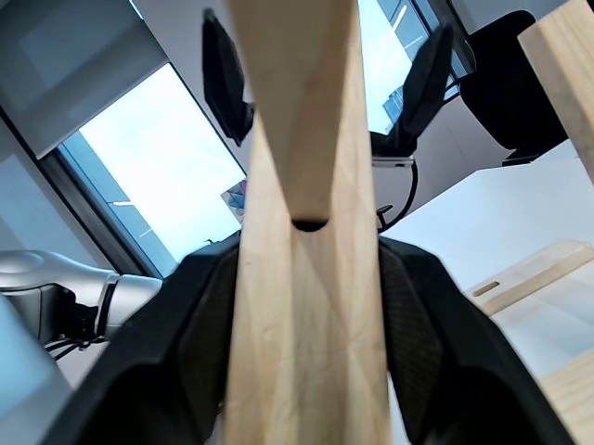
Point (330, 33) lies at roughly 4.1 cm from the camera.
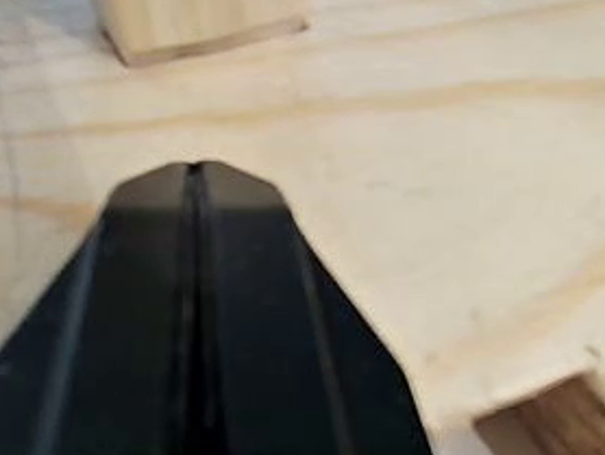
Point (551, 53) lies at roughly 14.4 cm from the camera.
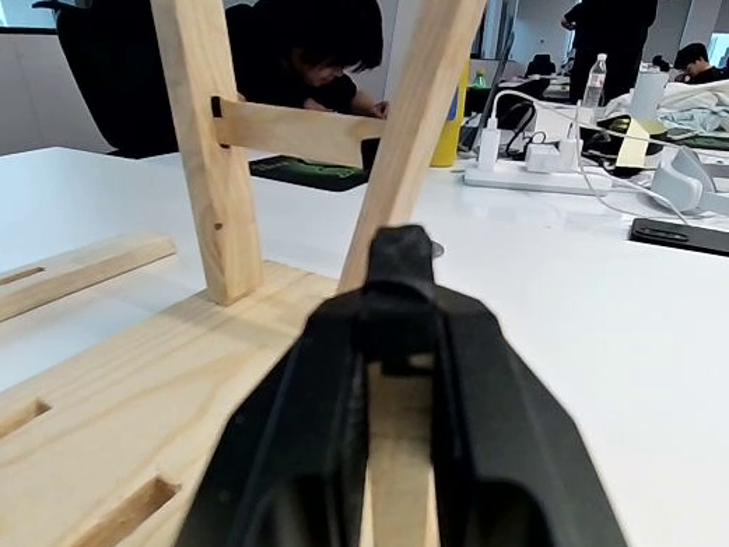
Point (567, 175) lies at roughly 59.5 cm from the camera.
